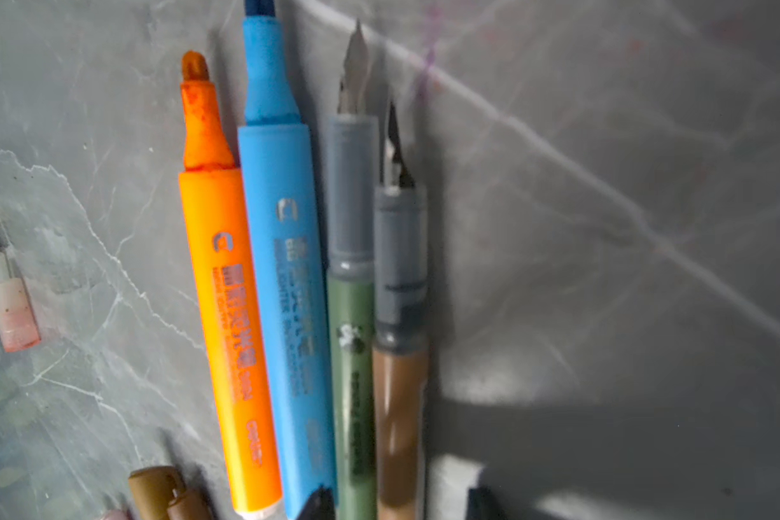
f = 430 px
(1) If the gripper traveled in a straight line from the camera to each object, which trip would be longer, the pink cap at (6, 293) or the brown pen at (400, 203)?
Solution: the pink cap
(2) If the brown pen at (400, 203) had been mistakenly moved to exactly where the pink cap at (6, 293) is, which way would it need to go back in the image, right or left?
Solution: right
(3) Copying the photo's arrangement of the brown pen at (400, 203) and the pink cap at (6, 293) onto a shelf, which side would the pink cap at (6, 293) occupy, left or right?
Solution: left
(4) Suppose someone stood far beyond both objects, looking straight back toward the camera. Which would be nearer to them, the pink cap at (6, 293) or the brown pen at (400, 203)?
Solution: the pink cap
